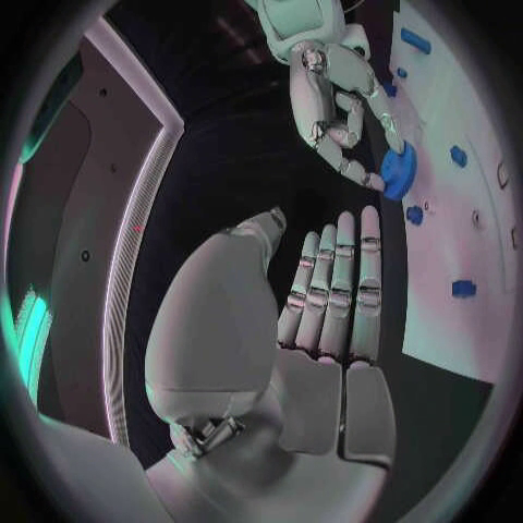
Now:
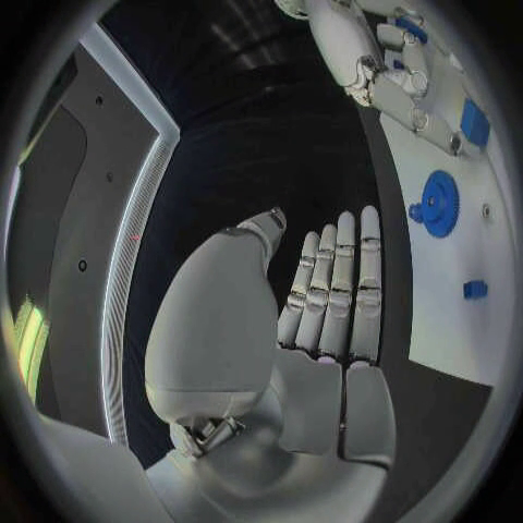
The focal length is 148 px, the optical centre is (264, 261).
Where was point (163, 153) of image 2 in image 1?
[167, 145]
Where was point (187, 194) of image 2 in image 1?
[191, 187]
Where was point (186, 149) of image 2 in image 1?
[190, 142]
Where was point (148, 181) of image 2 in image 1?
[152, 173]
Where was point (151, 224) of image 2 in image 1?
[155, 216]
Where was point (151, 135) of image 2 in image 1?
[155, 127]
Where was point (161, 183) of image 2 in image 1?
[165, 175]
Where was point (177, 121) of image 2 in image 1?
[181, 113]
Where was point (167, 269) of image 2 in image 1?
[170, 260]
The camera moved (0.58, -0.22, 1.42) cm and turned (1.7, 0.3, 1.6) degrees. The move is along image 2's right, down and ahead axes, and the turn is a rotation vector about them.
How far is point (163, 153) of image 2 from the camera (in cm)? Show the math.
Same point in image 1: (167, 145)
Lens distortion: too large to triangulate
Depth ≈ 108.0 cm
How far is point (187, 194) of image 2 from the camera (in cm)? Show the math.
Same point in image 1: (191, 187)
Lens distortion: too large to triangulate
Depth ≈ 85.1 cm
